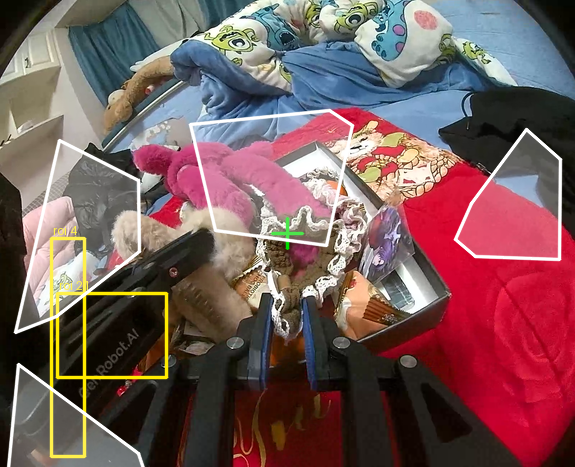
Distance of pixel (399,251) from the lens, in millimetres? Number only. 117
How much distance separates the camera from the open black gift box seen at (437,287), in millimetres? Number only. 100
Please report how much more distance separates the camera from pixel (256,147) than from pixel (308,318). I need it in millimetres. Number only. 133
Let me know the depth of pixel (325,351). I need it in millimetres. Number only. 76
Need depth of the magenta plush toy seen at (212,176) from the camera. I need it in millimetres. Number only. 157
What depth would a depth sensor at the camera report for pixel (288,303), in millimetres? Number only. 113
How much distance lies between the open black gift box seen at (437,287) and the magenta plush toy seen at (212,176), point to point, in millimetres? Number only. 169
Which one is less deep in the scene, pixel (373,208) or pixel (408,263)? pixel (408,263)
